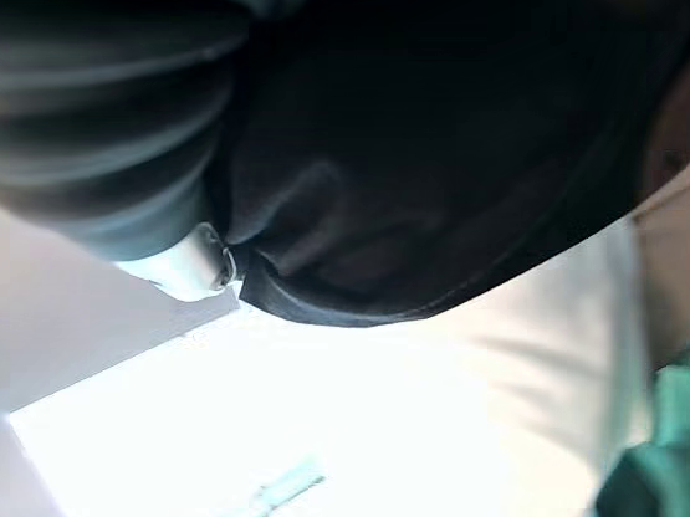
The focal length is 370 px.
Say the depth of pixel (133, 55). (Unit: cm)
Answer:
Around 10.5 centimetres.
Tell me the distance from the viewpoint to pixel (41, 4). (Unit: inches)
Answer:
3.3 inches.
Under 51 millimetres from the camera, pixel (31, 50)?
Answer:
Nope
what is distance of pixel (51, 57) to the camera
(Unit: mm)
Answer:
Maybe 94 millimetres.
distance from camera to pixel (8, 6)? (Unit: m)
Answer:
Roughly 0.081 metres from the viewpoint.
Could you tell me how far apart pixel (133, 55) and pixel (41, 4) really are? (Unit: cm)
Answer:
roughly 2.3 centimetres
